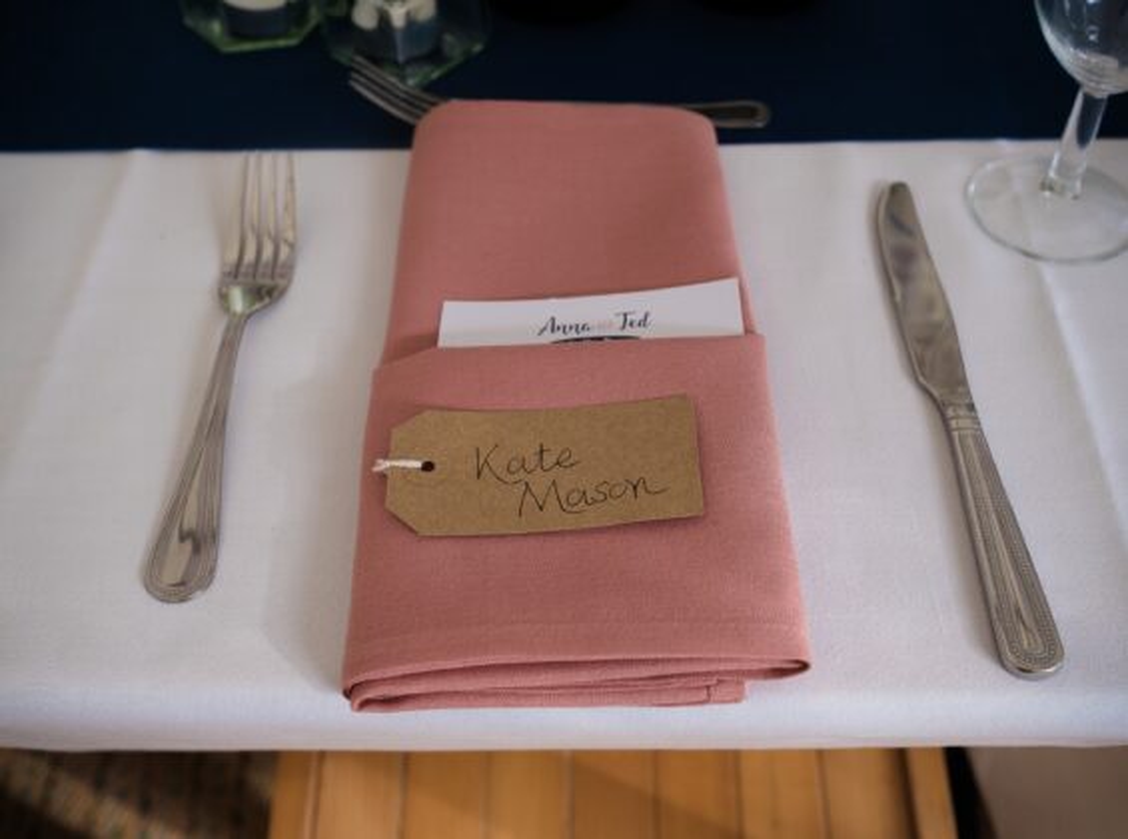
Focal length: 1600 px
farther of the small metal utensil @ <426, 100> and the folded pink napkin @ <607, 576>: small metal utensil
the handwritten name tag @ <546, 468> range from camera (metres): 0.502
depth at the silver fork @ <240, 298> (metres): 0.587
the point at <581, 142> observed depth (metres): 0.603
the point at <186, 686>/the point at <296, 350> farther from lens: point at <296, 350>
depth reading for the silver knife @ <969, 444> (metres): 0.537
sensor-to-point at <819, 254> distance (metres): 0.598
